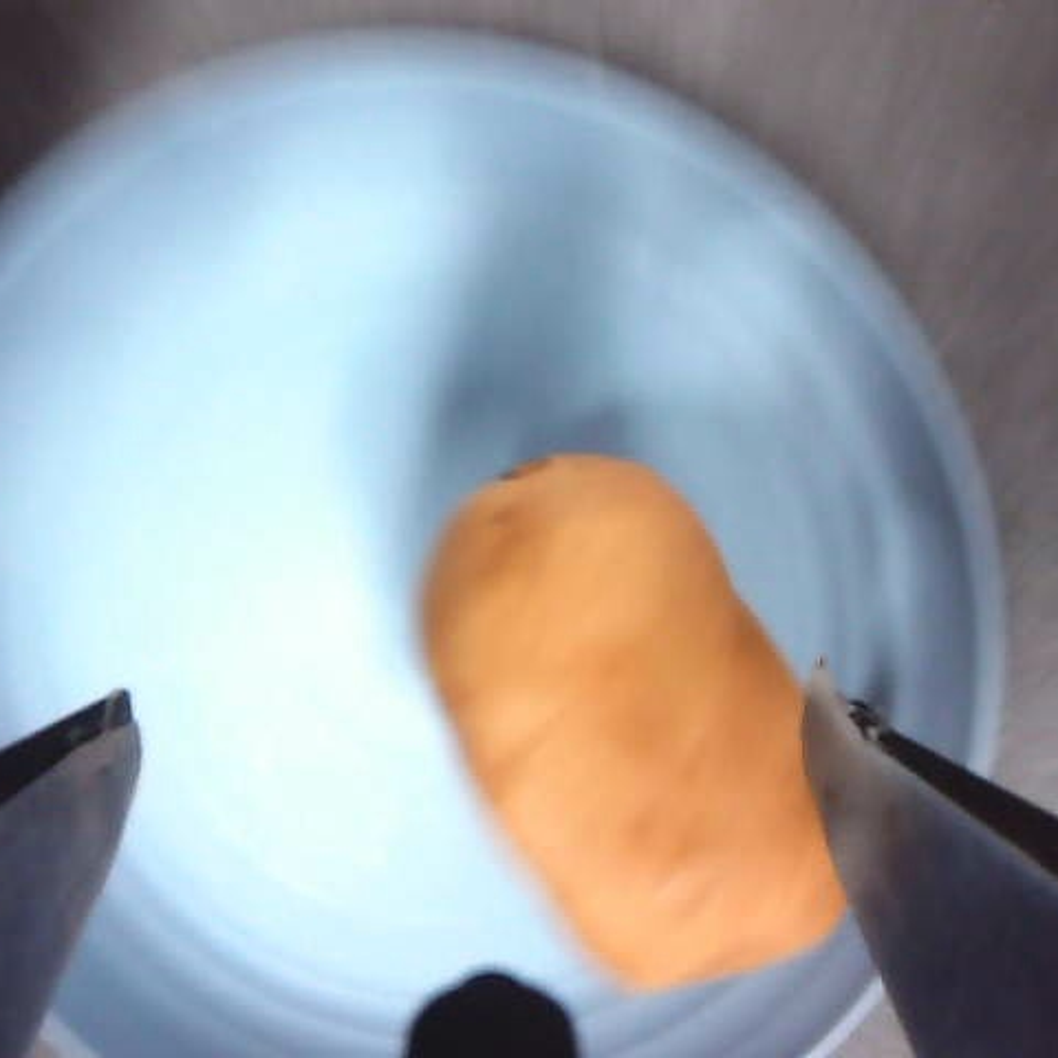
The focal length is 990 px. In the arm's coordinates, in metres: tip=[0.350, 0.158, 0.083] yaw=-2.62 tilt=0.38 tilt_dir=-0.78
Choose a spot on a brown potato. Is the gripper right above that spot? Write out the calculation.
Brown potato: pixel (622, 699)
Going straight down, the gripper lands at: (486, 693)
Offset right in the image ≈ 0.021 m
Offset up in the image ≈ 0.000 m
Image right, in the arm's axes = (cos(yaw), sin(yaw)) = (cos(-2.62), sin(-2.62)) = (-0.867, -0.498)
Image up, in the arm's axes = (-sin(yaw), cos(yaw)) = (0.498, -0.867)
Move = offset right × image right + offset up × image up = 0.021 × (-0.867, -0.498) + 0.000 × (0.498, -0.867) = (-0.018, -0.010) m
New position = tip + move = (0.350, 0.158) + (-0.018, -0.010) = (0.332, 0.148) m
Length of the move = √((-0.018)² + (-0.010)²) = 0.021 m
Lined up (within 0.02 m)? 0.021 ≥ 0.02, so no
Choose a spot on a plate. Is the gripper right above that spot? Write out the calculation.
Plate: pixel (353, 274)
Going straight down, the gripper lands at: (486, 693)
Offset right in the image ≈ -0.030 m
Offset up in the image ≈ 0.074 m
Image right, in the arm's axes = (cos(yaw), sin(yaw)) = (cos(-2.62), sin(-2.62)) = (-0.867, -0.498)
Image up, in the arm's axes = (-sin(yaw), cos(yaw)) = (0.498, -0.867)
Move = offset right × image right + offset up × image up = -0.030 × (-0.867, -0.498) + 0.074 × (0.498, -0.867) = (0.063, -0.049) m
New position = tip + move = (0.350, 0.158) + (0.063, -0.049) = (0.413, 0.109) m
Length of the move = √(0.063² + (-0.049)²) = 0.080 m
Lined up (within 0.02 m)? 0.080 ≥ 0.02, so no
